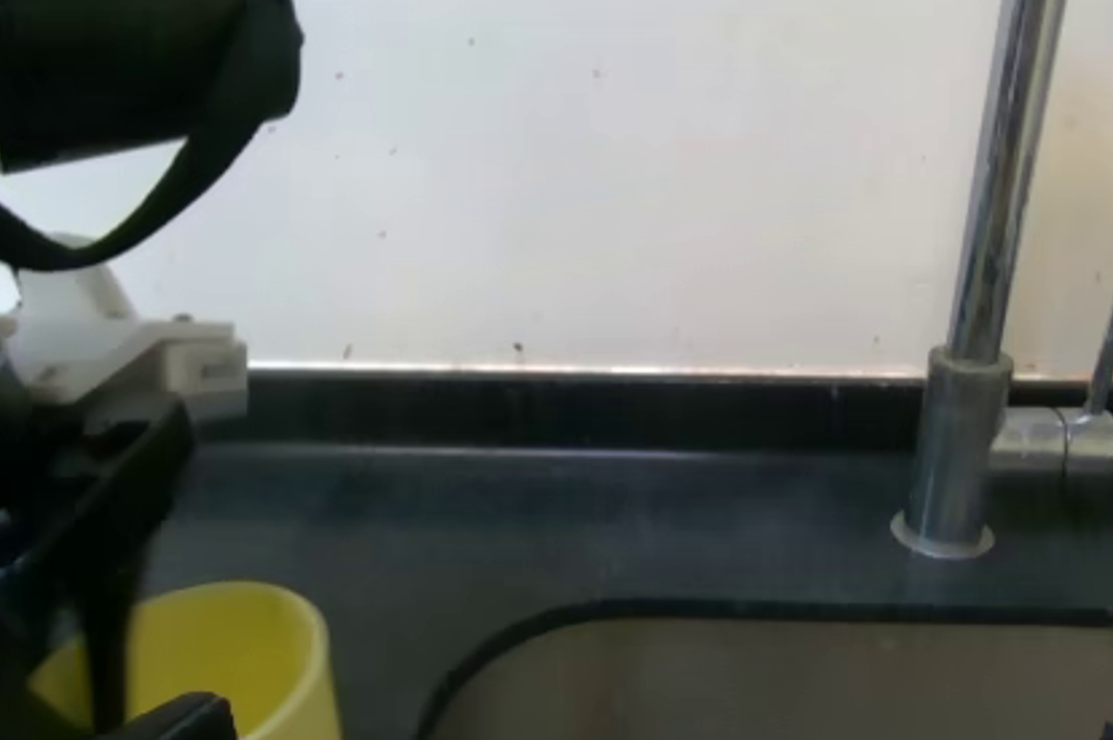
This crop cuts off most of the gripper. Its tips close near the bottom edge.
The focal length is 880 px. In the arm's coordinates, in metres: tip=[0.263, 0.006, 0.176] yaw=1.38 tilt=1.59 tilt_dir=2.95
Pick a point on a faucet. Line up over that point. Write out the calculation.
Faucet: at (982, 435)
Where the gripper would land: below the image
Offset right in the image ≈ 0.136 m
Offset up in the image ≈ 0.295 m
Image right, in the arm's axes = (cos(yaw), sin(yaw)) = (cos(1.38), sin(1.38)) = (0.190, 0.982)
Image up, in the arm's axes = (-sin(yaw), cos(yaw)) = (-0.982, 0.190)
Move = offset right × image right + offset up × image up = 0.136 × (0.190, 0.982) + 0.295 × (-0.982, 0.190) = (-0.264, 0.190) m
Target = tip + move = (0.263, 0.006) + (-0.264, 0.190) = (-0.001, 0.196) m
Distance to move = √((-0.264)² + 0.190²) = 0.325 m
Lined up before moving (within 0.02 m)? 0.325 ≥ 0.02, so no
